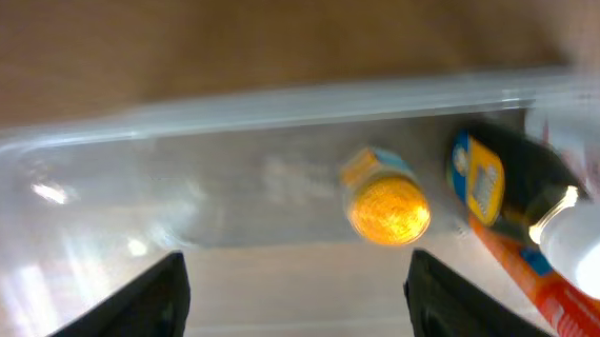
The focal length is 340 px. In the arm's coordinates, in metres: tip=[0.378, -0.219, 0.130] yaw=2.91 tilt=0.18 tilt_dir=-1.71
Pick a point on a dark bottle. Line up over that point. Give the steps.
Dark bottle: at (512, 179)
Where the gripper would land: (302, 142)
Gap right in the picture ~ 0.096 m
Gap up in the picture ~ 0.003 m
Picture right, in the arm's axes = (cos(yaw), sin(yaw)) = (cos(2.91), sin(2.91)) = (-0.973, 0.230)
Picture up, in the arm's axes = (-sin(yaw), cos(yaw)) = (-0.230, -0.973)
Move = gap right * picture right + gap up * picture up = 0.096 * (-0.973, 0.230) + 0.003 * (-0.230, -0.973) = (-0.094, 0.019) m
New position = tip + move = (0.378, -0.219) + (-0.094, 0.019) = (0.284, -0.200) m
Distance to move = sqrt((-0.094)**2 + 0.019**2) = 0.096 m
Already lined up (within 0.02 m)? 0.096 >= 0.02, so no
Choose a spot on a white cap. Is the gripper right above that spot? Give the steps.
White cap: at (588, 236)
Where the gripper would land: (302, 142)
Gap right in the picture ~ 0.098 m
Gap up in the picture ~ -0.001 m
Picture right, in the arm's axes = (cos(yaw), sin(yaw)) = (cos(2.91), sin(2.91)) = (-0.973, 0.230)
Picture up, in the arm's axes = (-sin(yaw), cos(yaw)) = (-0.230, -0.973)
Move = gap right * picture right + gap up * picture up = 0.098 * (-0.973, 0.230) + (-0.001) * (-0.230, -0.973) = (-0.095, 0.024) m
New position = tip + move = (0.378, -0.219) + (-0.095, 0.024) = (0.283, -0.195) m
Distance to move = sqrt((-0.095)**2 + 0.024**2) = 0.098 m
Lined up (within 0.02 m)? 0.098 >= 0.02, so no
